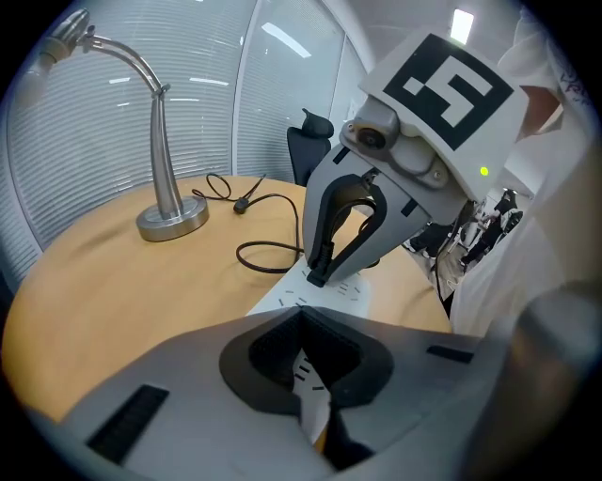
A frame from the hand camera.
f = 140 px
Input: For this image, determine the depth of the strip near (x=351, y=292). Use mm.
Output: 129 mm.
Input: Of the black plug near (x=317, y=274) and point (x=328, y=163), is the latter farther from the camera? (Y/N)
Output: N.
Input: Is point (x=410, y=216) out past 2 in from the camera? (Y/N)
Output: Y.
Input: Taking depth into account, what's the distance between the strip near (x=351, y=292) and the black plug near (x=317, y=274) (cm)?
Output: 3.9 cm.
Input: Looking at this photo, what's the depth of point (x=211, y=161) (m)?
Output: 0.625 m.
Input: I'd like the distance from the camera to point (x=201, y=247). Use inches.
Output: 7.3 in.
